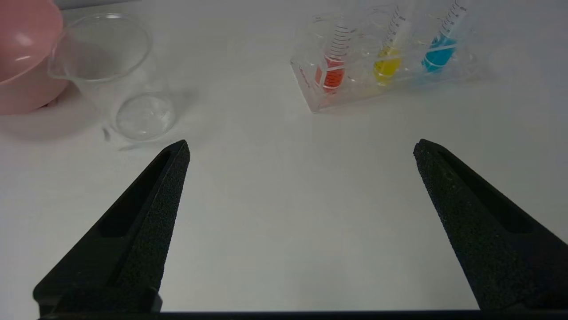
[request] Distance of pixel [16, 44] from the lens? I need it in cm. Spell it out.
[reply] thirty-four centimetres
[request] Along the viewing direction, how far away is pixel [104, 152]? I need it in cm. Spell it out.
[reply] thirty-two centimetres
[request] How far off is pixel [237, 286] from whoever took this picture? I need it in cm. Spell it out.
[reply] twenty-six centimetres
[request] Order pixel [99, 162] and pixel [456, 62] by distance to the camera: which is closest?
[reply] pixel [99, 162]
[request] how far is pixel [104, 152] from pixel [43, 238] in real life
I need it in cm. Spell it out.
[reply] ten centimetres
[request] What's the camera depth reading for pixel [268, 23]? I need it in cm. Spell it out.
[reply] forty-two centimetres
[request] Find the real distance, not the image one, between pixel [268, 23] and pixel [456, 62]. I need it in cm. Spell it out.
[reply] twenty-eight centimetres
